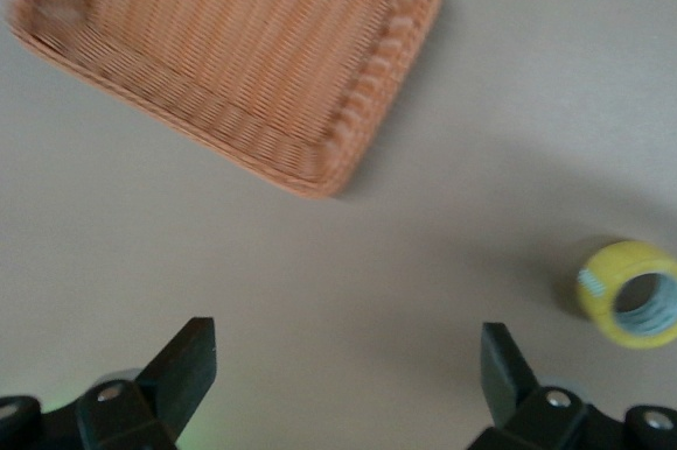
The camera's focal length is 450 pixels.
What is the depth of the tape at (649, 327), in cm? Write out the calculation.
Actual size ≈ 10.8 cm
Edges: (602, 330), (674, 258)
Size in pixels = √((674 − 602)² + (330 − 258)²) = 102 px
Depth = focal length × actual size ÷ size in pixels = 450 × 10.8 ÷ 102 = 47.6 cm
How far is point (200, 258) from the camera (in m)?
0.529
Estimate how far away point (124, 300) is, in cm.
54.2
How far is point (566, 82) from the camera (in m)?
0.476
